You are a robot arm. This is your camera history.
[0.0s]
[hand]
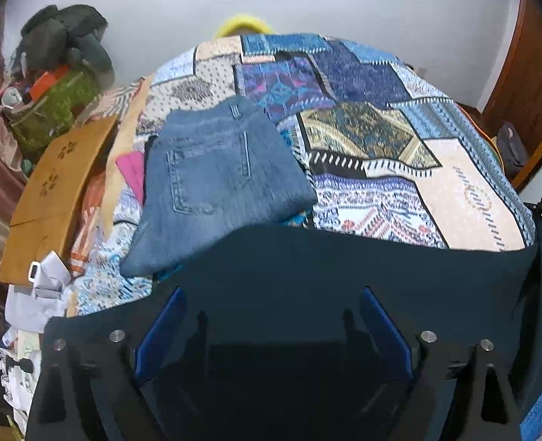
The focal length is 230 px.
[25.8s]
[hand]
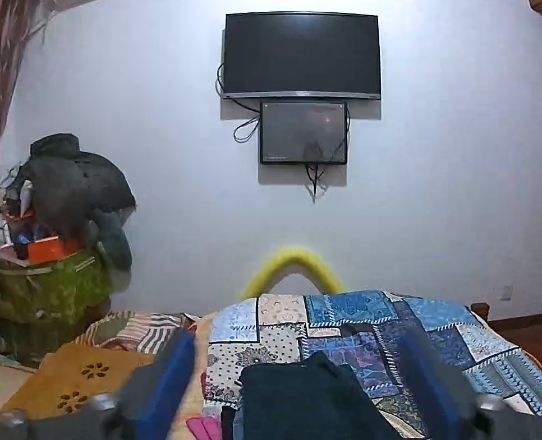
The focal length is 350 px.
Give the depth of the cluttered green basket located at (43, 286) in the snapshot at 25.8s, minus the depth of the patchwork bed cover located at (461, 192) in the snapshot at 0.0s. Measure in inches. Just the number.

39.9

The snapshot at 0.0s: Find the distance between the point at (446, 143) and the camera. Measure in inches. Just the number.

13.0

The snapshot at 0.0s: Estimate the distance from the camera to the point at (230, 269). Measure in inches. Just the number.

6.7

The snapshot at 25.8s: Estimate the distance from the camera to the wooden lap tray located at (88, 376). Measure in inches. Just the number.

28.0

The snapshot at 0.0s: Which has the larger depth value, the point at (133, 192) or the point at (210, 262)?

point at (133, 192)

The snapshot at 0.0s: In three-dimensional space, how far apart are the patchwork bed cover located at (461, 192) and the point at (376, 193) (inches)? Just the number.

6.2

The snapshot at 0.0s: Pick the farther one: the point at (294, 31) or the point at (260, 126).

point at (294, 31)

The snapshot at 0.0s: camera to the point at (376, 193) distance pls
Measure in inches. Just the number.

10.4

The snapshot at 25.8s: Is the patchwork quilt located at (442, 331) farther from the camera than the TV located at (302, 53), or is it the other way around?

TV

